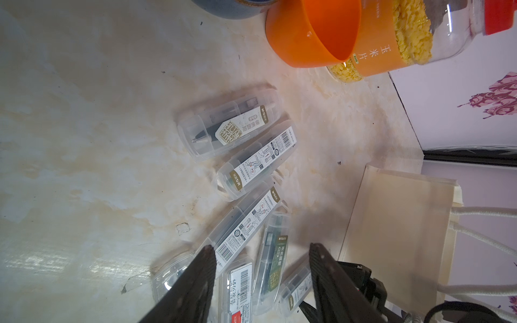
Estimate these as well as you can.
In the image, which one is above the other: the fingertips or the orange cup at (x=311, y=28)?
the orange cup at (x=311, y=28)
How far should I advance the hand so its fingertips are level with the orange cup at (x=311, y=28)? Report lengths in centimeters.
approx. 15.4 cm
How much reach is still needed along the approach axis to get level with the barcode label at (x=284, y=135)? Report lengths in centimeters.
approx. 17.0 cm
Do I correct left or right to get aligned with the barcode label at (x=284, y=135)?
right
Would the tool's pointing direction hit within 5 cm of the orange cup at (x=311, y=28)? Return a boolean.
false
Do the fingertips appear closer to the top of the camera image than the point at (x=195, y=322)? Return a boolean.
true
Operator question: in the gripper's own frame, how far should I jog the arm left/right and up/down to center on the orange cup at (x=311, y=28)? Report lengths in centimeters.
right 5.1 cm, then up 11.2 cm
